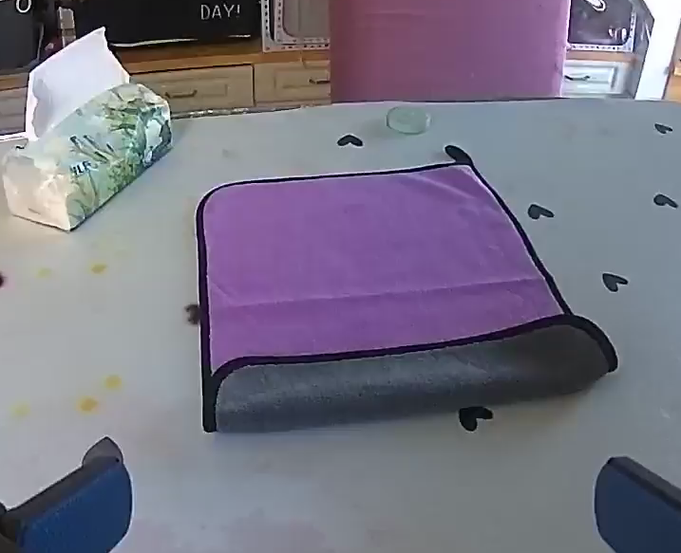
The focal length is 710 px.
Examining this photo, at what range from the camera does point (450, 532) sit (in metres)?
0.397

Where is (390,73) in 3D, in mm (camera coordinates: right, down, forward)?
(144, -596, 2019)

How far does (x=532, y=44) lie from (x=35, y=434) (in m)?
1.988

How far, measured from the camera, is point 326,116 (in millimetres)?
809

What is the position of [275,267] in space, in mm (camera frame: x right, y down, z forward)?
(-53, -8, 585)

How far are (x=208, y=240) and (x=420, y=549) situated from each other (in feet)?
1.096

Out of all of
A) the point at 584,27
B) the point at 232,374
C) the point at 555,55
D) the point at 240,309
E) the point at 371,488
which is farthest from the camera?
the point at 584,27

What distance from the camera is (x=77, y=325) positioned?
0.526m

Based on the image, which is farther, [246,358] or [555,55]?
[555,55]

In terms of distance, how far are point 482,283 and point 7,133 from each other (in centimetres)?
210.7

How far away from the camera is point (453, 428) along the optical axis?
0.460 meters

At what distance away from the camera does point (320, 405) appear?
1.512 feet

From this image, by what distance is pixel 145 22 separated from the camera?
2144 millimetres

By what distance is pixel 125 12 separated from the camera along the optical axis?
2.114 meters

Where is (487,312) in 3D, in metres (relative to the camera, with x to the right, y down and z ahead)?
(0.115, 0.028, 0.548)

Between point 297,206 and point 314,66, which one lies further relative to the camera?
point 314,66

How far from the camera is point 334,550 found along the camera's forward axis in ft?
1.272

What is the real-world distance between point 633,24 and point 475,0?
787mm

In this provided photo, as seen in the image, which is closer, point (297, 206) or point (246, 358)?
point (246, 358)

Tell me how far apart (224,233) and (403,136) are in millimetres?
259

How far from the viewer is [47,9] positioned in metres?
2.217

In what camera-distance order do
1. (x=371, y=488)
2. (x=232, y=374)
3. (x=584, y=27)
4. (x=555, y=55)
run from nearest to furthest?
(x=371, y=488)
(x=232, y=374)
(x=555, y=55)
(x=584, y=27)

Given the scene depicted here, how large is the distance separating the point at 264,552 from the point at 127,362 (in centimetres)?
18.6
